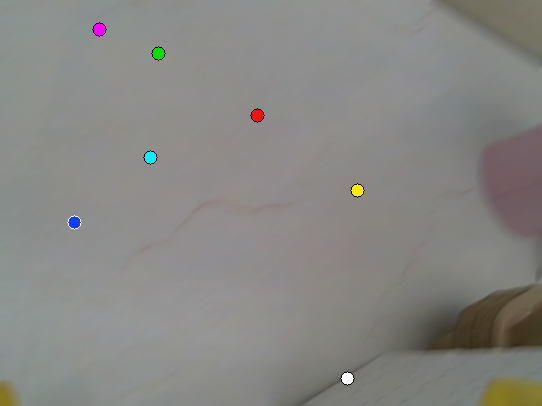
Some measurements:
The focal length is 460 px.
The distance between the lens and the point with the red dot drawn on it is 33.8 cm.
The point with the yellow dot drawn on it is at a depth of 37.2 cm.
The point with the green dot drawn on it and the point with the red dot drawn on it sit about 8.0 cm from each other.
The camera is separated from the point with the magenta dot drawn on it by 28.7 cm.
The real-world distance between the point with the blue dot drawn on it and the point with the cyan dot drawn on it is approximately 6.3 cm.
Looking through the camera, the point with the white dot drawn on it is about 29.1 cm away.
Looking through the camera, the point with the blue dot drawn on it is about 24.2 cm away.
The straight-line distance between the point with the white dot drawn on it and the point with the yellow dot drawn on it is 14.7 cm.
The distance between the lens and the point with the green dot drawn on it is 30.7 cm.
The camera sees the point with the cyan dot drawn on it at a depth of 28.0 cm.
